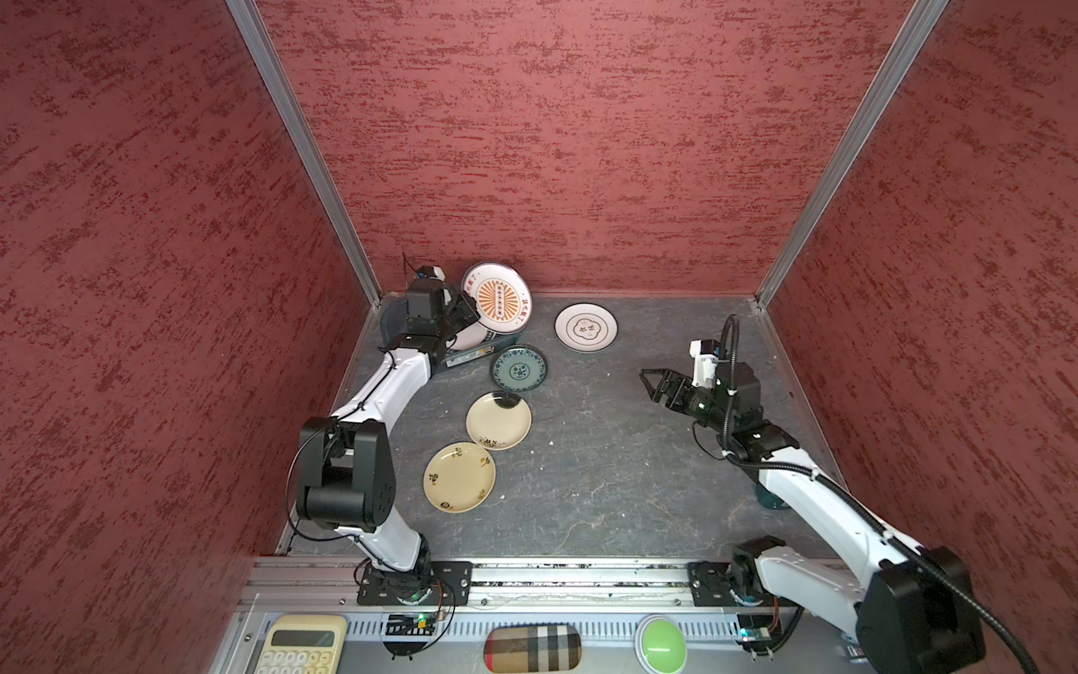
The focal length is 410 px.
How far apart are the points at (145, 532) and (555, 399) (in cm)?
73.8
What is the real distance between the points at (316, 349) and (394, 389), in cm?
56.3
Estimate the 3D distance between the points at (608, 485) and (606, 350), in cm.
37.3
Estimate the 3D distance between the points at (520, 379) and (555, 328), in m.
0.189
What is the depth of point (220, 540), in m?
0.687
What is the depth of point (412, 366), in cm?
60.6
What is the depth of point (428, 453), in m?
0.917
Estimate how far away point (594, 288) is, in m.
1.274
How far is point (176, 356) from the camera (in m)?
0.608
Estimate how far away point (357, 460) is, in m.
0.462
